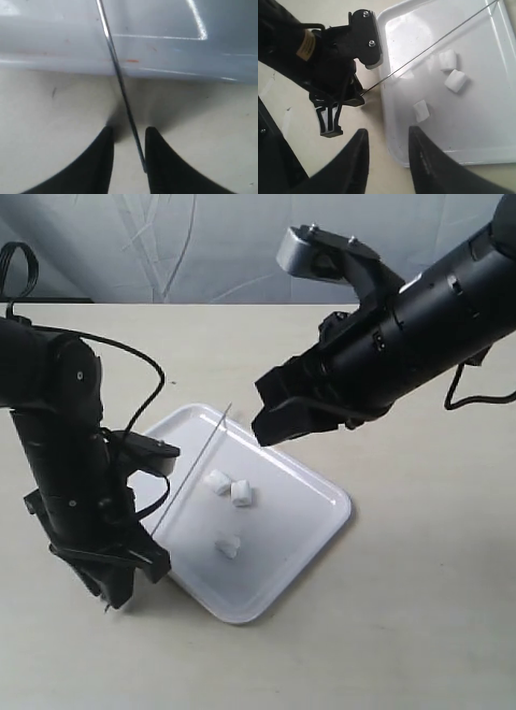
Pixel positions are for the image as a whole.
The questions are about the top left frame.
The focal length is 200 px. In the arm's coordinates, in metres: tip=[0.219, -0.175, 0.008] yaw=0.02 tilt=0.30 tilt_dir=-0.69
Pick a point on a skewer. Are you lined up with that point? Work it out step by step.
Skewer: pixel (121, 84)
Going straight down, the gripper lands at: (128, 131)
Offset right in the image ≈ -0.003 m
Offset up in the image ≈ 0.034 m
Image right, in the arm's axes = (cos(yaw), sin(yaw)) = (cos(0.02), sin(0.02)) = (1.000, 0.020)
Image up, in the arm's axes = (-sin(yaw), cos(yaw)) = (-0.020, 1.000)
Move = offset right · image right + offset up · image up = -0.003 · (1.000, 0.020) + 0.034 · (-0.020, 1.000) = (-0.004, 0.034) m
Goal = tip + move = (0.219, -0.175) + (-0.004, 0.034) = (0.215, -0.141) m
Distance to move = √((-0.004)² + 0.034²) = 0.034 m
Lined up (within 0.02 m)? 0.034 ≥ 0.02, so no
